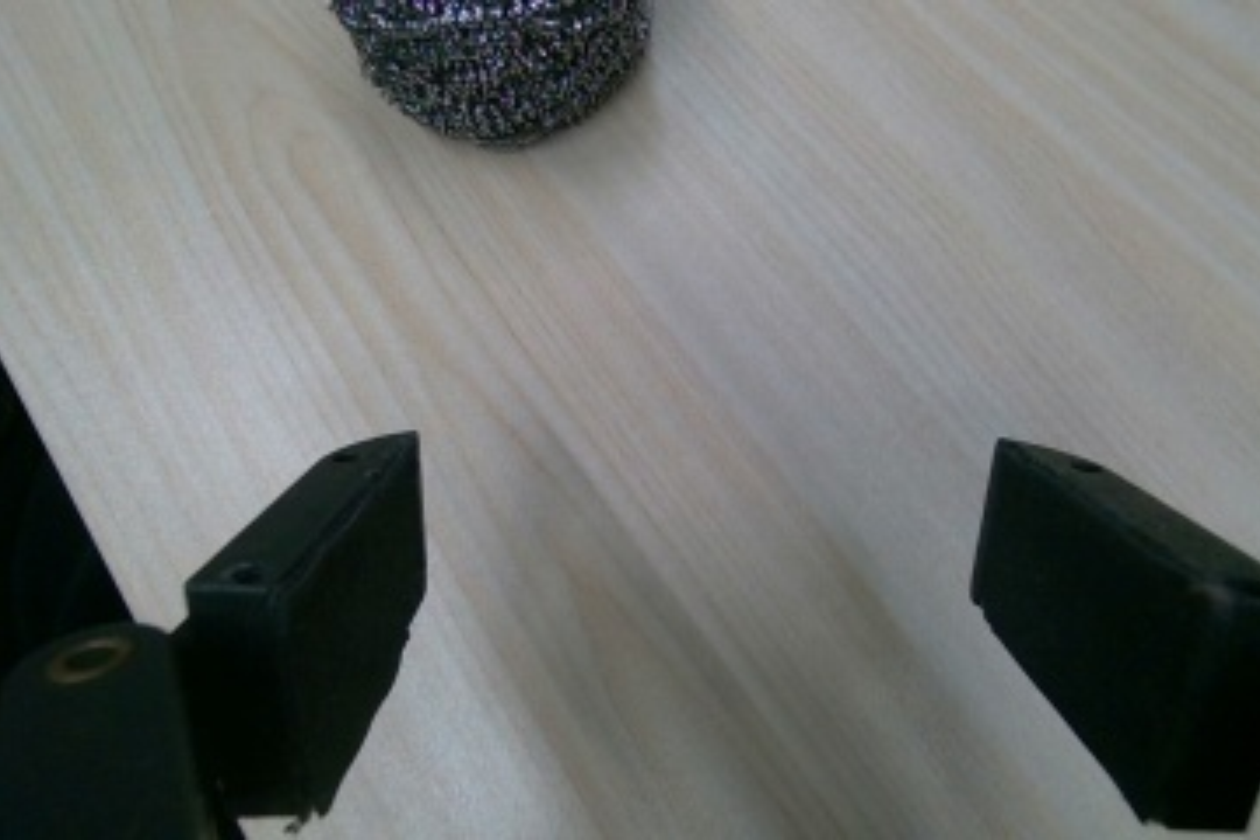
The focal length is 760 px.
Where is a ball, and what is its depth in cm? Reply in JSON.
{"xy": [488, 61], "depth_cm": 12.4}
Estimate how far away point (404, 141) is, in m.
0.153
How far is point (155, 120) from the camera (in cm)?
15.8
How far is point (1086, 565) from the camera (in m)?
0.076
